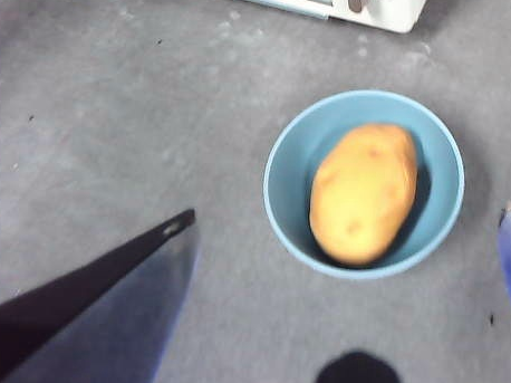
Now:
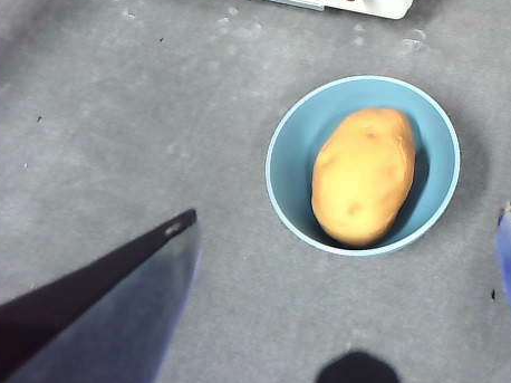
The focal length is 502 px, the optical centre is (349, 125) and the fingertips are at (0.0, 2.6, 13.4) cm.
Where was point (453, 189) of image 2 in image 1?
[454, 211]
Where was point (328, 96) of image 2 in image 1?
[330, 110]
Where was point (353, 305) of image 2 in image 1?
[348, 324]
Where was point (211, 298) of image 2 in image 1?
[202, 311]
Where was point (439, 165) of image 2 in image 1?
[440, 185]
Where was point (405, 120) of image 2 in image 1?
[408, 137]
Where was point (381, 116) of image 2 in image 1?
[383, 133]
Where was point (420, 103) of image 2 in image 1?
[423, 120]
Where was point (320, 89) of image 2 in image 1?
[322, 103]
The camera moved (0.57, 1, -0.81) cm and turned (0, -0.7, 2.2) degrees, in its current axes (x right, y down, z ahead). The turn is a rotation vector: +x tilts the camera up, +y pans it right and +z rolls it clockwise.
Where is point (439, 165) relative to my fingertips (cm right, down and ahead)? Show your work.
In image 1: (440, 185)
Lens distortion: small
Without the rotation = (440, 185) rotated by (0, 0.7, -2.2) degrees = (449, 181)
Parallax in y = 181 - 165 = 16 px
Pixels from centre = 181 - 125 = 56 px
Depth = (focal length * move down - pixels from centre * move ahead) / parallax = (502 * 1 - 56 * (-0.81)) / 16 = (502 - (-45.36)) / 16 = 547.36 / 16 = 34.2 cm
Right of the camera = (x - centre x) * depth / focal length = (439 - 349) * 34.2 / 502 = 6.1 cm
Down from the camera = (y - centre y) * depth / focal length = (165 - 125) * 34.2 / 502 = 2.7 cm
Offset = (right, down, depth) - fingertips = (6.1, 2.7, 34.2) - (0.0, 2.6, 13.4) = (6.1, 0.1, 20.8) cm
Is that point where the fingertips would close? no
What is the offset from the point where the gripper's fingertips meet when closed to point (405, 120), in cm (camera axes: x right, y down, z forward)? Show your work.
In image 1: (408, 137)
Lens distortion: small
Without the rotation = (408, 137) rotated by (0, 0.7, -2.2) degrees = (415, 135)
Parallax in y = 135 - 120 = 15 px
Pixels from centre = 135 - 125 = 10 px
Depth = (focal length * move down - pixels from centre * move ahead) / parallax = (502 * 1 - 10 * (-0.81)) / 15 = (502 - (-8.1)) / 15 = 510.1 / 15 = 34.0 cm
Right of the camera = (x - centre x) * depth / focal length = (405 - 349) * 34.0 / 502 = 3.8 cm
Down from the camera = (y - centre y) * depth / focal length = (120 - 125) * 34.0 / 502 = -0.3 cm
Offset = (right, down, depth) - fingertips = (3.8, -0.3, 34.0) - (0.0, 2.6, 13.4) = (3.8, -2.9, 20.6) cm
Is that point where the fingertips would close? no
